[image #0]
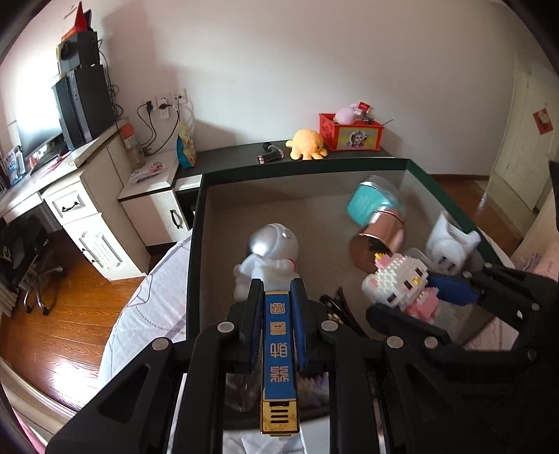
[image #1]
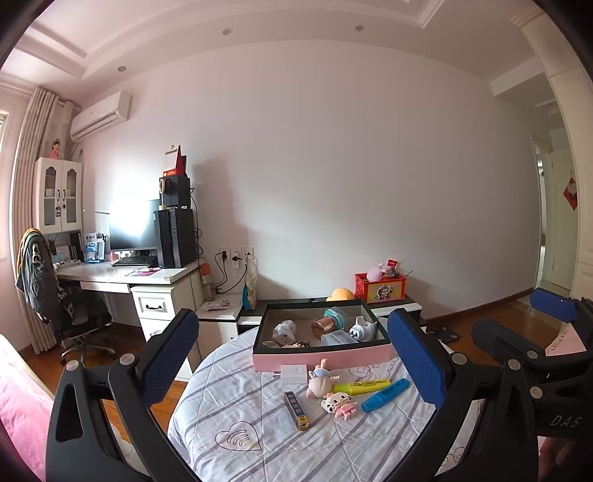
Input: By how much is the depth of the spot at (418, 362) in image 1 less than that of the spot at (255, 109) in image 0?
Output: 978 millimeters.
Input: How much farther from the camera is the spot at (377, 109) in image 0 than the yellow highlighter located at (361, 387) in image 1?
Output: 807 millimeters.
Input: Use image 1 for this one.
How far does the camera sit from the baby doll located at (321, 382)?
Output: 334 millimeters.
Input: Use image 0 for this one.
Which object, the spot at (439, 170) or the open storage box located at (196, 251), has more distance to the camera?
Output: The spot at (439, 170).
